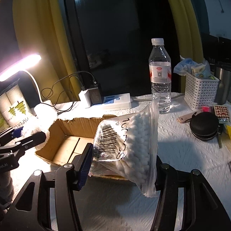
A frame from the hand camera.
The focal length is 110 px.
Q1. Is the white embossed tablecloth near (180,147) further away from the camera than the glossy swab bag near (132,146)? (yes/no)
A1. yes

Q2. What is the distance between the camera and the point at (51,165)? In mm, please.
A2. 239 mm

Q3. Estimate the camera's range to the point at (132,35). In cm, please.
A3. 60.4 cm

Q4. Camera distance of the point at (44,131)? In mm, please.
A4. 156 mm

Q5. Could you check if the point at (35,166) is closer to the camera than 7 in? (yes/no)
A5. no

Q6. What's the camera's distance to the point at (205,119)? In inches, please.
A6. 8.0 in

